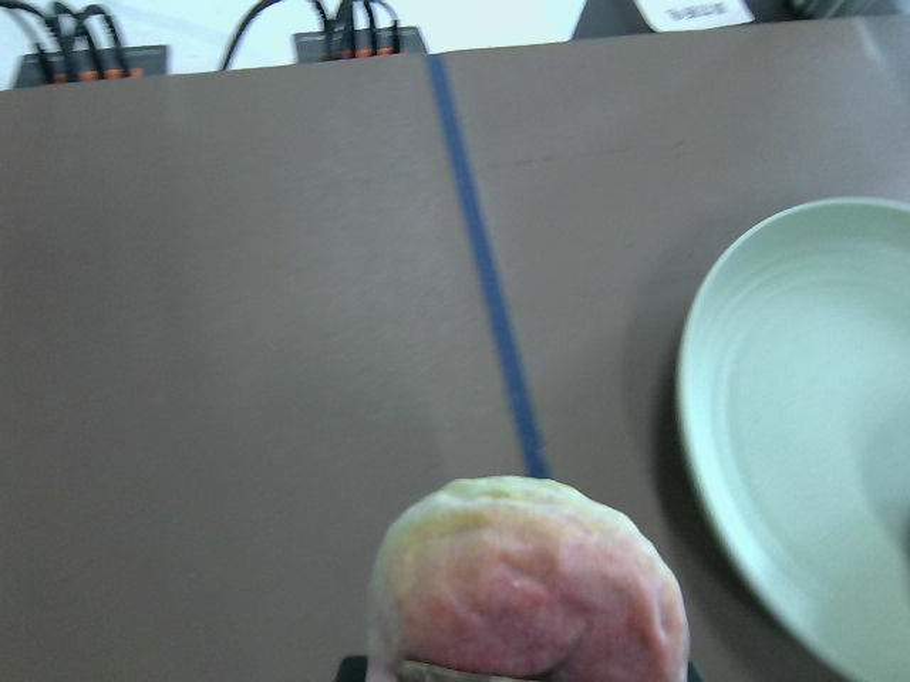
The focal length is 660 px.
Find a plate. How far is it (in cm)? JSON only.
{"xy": [794, 382], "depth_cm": 31.0}
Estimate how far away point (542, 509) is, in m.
0.137
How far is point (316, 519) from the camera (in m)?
0.261
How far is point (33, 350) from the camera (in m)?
0.270
